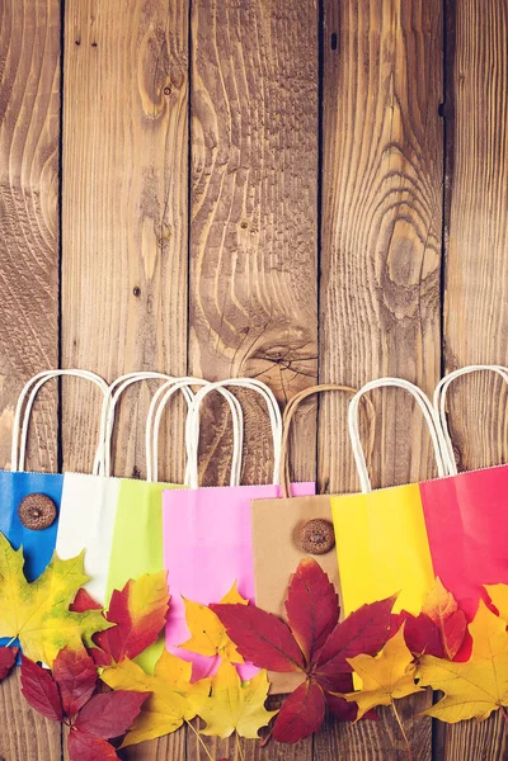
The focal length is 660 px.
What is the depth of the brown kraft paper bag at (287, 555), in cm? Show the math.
Edge pixels: (344, 384), (271, 692)
Real span ≈ 36.1 cm
Span in pixels = √((344 - 271)² + (692 - 384)²) = 317 px
Depth = focal length × real span / span in pixels = 660 × 36.1 / 317 = 75.2 cm
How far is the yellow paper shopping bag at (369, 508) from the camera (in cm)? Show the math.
Edge pixels: (387, 377), (379, 600)
Real span ≈ 25.4 cm
Span in pixels = √((387 - 379)² + (600 - 377)²) = 223 px
Depth = focal length × real span / span in pixels = 660 × 25.4 / 223 = 75.2 cm
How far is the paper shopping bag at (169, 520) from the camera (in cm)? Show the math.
Edge pixels: (190, 378), (173, 681)
Real span ≈ 35.0 cm
Span in pixels = √((190 - 173)² + (681 - 378)²) = 303 px
Depth = focal length × real span / span in pixels = 660 × 35.0 / 303 = 76.2 cm
